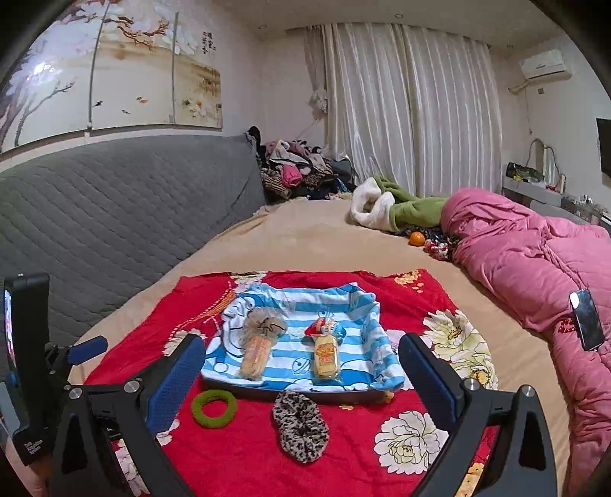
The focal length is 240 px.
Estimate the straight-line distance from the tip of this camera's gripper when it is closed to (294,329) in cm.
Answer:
37.5

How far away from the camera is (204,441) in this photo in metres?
0.257

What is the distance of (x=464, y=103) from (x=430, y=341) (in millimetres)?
2917

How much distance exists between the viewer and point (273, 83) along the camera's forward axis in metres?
2.186

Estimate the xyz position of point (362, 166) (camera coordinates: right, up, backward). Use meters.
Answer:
(0.647, 1.118, -2.370)

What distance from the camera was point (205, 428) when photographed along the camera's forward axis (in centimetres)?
28.0

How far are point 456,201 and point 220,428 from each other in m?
0.953

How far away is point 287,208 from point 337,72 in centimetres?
188.4

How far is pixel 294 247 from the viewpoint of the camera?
91.5 cm

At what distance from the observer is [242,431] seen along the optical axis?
28.1cm

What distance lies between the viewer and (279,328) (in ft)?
1.522

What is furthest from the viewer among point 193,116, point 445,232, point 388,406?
point 193,116

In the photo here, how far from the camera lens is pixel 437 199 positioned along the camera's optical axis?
842 mm

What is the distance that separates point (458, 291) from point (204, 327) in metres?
0.673

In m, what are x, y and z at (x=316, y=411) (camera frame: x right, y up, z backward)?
(0.018, -0.201, -0.284)

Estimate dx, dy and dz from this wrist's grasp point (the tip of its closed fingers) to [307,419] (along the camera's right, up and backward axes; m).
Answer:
(0.004, -0.173, -0.148)

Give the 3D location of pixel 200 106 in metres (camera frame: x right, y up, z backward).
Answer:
(-0.735, 1.144, -1.262)

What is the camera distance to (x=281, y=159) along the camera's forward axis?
1.887 meters

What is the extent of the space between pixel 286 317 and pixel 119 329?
487mm

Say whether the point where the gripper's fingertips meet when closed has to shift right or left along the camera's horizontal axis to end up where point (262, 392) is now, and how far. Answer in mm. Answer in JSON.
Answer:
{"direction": "left", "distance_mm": 67}

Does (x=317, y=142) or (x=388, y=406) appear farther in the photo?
(x=317, y=142)

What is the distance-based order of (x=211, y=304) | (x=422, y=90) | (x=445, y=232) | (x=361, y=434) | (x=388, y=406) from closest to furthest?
(x=361, y=434) → (x=388, y=406) → (x=211, y=304) → (x=445, y=232) → (x=422, y=90)

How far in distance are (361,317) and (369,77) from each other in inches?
105.26

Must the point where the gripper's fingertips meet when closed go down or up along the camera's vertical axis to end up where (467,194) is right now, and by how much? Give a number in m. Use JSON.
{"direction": "up", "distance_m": 0.310}

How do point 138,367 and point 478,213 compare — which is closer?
point 138,367

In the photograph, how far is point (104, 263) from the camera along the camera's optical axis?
1.890 ft

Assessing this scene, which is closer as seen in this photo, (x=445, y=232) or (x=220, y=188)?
(x=445, y=232)
